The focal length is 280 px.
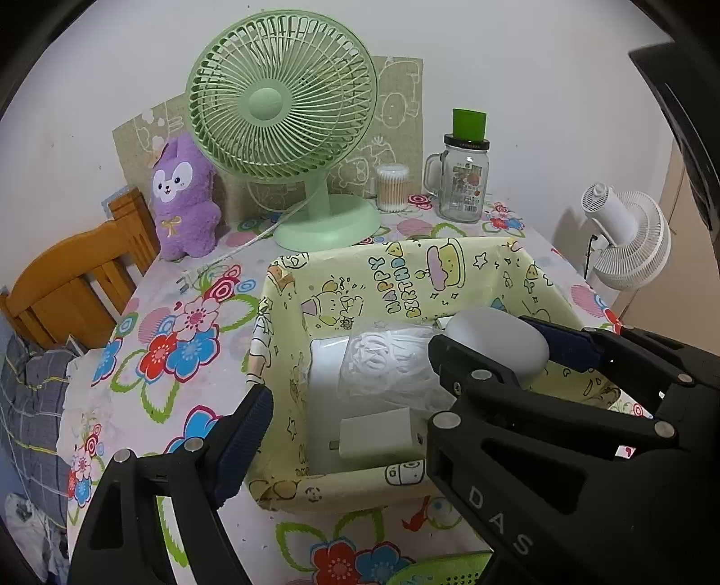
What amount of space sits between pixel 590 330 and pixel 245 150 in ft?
1.091

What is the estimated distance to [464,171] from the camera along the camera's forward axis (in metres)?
0.358

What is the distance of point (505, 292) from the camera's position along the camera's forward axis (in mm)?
212

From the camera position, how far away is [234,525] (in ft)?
0.469

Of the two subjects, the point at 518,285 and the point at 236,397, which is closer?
the point at 518,285

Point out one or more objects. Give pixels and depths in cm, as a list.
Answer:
- white charger block (381,437): 13.9 cm
- yellow cartoon-print storage box (396,275): 20.9 cm

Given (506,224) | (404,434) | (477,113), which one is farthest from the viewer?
(506,224)

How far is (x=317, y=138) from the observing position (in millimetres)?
242

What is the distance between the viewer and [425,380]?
0.548ft

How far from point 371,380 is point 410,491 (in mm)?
85

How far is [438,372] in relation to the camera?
4.80 inches

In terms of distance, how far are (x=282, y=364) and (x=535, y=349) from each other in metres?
0.138

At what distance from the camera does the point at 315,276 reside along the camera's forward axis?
0.200 meters

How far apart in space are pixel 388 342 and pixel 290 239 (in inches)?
10.56

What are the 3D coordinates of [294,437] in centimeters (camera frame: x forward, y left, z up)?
(14.5, 3.9, -7.0)

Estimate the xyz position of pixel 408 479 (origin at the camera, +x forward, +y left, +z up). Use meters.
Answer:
(0.087, -0.017, -0.060)

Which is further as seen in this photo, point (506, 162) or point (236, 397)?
point (506, 162)

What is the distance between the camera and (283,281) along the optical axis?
18.8 cm
